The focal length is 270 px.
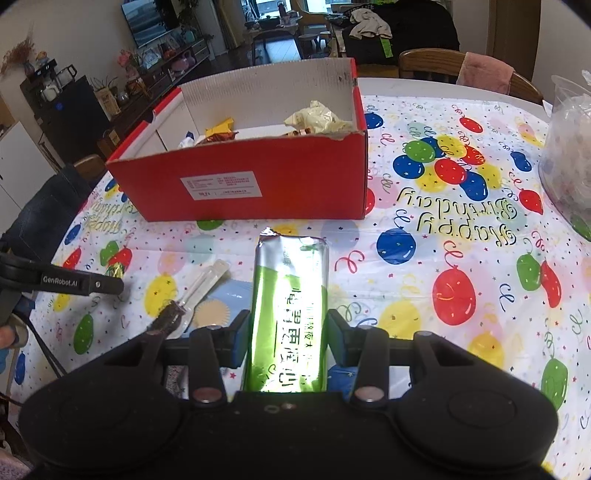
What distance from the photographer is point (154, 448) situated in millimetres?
36

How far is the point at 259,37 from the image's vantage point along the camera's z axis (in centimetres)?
258.5

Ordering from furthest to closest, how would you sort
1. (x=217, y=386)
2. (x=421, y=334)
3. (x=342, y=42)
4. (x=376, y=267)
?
(x=342, y=42)
(x=376, y=267)
(x=421, y=334)
(x=217, y=386)

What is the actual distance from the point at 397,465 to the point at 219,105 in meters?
0.476

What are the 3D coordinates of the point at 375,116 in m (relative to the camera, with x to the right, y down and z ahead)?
(0.137, -0.218, 0.392)

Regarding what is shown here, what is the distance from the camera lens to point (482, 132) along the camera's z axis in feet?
1.100

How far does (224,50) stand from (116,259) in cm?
485.3

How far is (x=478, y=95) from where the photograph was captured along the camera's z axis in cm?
41.0

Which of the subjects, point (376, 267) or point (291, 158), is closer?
point (291, 158)

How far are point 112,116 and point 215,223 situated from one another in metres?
2.580

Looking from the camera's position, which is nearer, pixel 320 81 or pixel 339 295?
pixel 339 295

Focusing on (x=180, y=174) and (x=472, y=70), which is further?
(x=472, y=70)

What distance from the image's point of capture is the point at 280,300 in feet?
0.467

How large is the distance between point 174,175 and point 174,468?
26.8 cm

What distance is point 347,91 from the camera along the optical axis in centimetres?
34.8

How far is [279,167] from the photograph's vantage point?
232 mm

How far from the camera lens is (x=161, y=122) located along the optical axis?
1.117ft

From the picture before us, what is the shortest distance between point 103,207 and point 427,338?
0.494m

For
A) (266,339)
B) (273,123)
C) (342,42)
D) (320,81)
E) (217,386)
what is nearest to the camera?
(217,386)

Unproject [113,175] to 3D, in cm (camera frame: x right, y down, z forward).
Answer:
(-20.8, -8.9, 26.7)

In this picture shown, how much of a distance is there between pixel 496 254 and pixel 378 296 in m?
0.137

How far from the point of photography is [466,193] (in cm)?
27.2

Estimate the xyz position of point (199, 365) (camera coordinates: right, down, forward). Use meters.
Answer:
(-0.025, 0.032, 0.069)
